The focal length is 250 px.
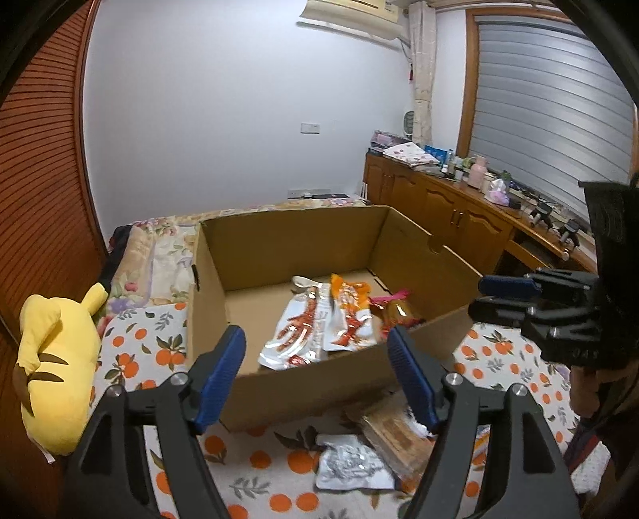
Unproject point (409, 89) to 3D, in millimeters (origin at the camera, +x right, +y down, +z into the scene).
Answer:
(929, -1773, 1890)

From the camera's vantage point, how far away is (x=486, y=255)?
121.5 centimetres

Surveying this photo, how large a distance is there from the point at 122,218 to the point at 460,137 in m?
2.912

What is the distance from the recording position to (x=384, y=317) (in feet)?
1.119

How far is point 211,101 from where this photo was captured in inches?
56.23

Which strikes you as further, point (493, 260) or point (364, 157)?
point (364, 157)

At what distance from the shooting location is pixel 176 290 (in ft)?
2.410

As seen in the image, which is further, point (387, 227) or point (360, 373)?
point (387, 227)

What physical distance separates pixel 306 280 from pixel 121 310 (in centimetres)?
57.4

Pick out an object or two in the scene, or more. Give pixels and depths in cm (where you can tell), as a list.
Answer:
- white chicken-feet pack (304,331): 29.8 cm
- cardboard box (320,383): 17.2 cm
- orange-patterned tabletop (140,351): 25.2 cm
- silver packet (352,467): 16.3 cm
- pink pack (393,311): 32.9 cm
- yellow plush toy (56,359)

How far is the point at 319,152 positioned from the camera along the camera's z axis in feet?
6.649

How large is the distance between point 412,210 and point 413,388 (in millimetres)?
1901

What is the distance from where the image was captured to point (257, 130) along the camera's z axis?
1.719 meters

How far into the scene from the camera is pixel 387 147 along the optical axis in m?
1.936

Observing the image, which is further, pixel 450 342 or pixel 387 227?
pixel 387 227

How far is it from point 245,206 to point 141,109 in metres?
1.272

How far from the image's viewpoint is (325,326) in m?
0.305

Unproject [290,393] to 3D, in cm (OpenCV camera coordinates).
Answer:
(-2.1, 9.8, 16.7)
